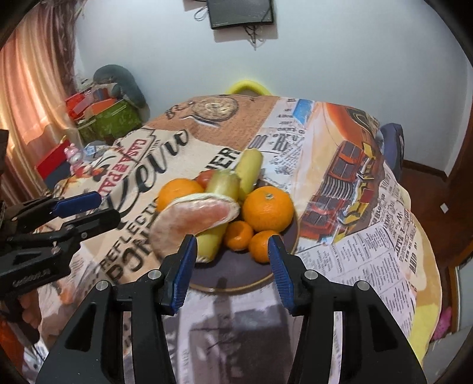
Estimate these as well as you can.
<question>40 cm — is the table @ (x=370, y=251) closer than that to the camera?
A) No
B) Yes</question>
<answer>B</answer>
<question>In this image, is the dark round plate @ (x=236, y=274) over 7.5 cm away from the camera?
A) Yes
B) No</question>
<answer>A</answer>
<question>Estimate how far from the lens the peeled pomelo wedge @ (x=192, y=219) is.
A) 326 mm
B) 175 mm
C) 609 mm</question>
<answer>B</answer>
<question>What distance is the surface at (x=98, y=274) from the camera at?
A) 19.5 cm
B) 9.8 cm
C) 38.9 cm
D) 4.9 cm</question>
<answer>A</answer>
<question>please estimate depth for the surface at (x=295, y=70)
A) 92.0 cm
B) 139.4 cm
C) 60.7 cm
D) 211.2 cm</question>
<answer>A</answer>
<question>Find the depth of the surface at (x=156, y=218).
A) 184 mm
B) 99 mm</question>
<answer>A</answer>
